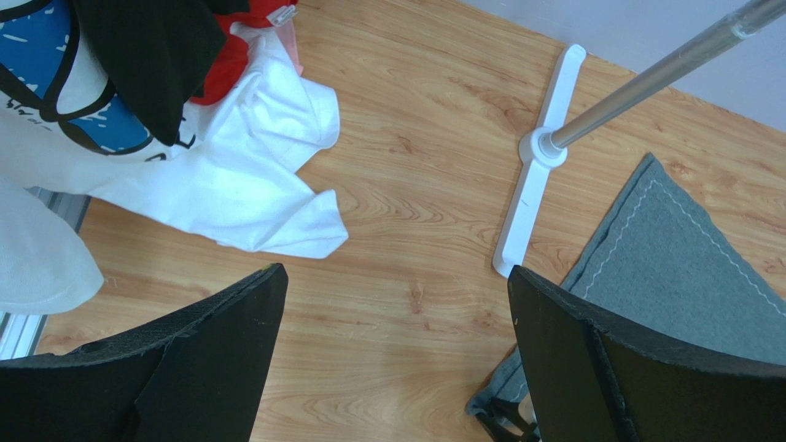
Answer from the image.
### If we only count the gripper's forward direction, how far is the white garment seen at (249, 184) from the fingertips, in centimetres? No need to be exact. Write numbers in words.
nineteen centimetres

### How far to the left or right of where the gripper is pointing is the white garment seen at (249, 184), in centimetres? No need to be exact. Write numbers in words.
fourteen centimetres left

